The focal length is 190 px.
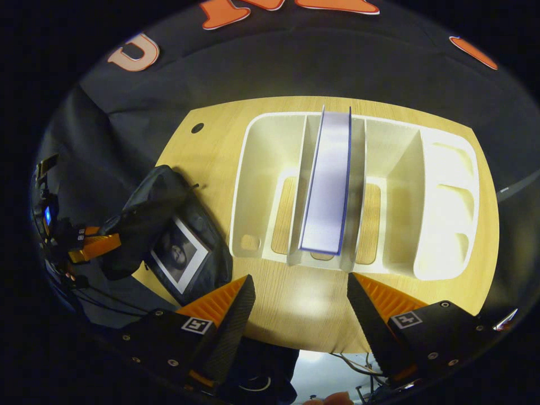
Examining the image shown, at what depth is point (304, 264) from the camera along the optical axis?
313 mm

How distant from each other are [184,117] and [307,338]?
0.991 m

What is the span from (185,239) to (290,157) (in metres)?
0.305

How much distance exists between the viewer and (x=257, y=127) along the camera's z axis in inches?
9.83

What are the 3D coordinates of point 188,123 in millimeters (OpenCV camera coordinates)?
(-348, -365, 621)

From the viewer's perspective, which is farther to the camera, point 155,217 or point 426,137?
point 155,217

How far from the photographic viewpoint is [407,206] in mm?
204

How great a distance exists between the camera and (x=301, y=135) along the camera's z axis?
264mm

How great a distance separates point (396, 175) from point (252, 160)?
0.827ft

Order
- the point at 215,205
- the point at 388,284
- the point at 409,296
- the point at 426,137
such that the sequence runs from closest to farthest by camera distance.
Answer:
the point at 409,296
the point at 426,137
the point at 388,284
the point at 215,205

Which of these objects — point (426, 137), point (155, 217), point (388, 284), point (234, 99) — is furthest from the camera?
point (234, 99)

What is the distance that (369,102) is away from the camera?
1.307 ft

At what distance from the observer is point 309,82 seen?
0.372 m

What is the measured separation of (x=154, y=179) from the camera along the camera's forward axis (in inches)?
18.08

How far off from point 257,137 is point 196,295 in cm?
39.6

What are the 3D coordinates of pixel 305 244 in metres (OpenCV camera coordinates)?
(0.023, 0.032, 0.116)

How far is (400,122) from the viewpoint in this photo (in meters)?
0.170

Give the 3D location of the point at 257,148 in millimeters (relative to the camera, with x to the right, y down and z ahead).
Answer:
(-21, -99, 279)

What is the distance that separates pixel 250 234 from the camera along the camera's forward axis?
0.973 ft

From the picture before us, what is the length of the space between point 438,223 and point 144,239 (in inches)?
21.30

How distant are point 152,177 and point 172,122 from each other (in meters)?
0.476

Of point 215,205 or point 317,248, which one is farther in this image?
point 215,205

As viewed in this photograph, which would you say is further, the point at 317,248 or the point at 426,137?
the point at 426,137
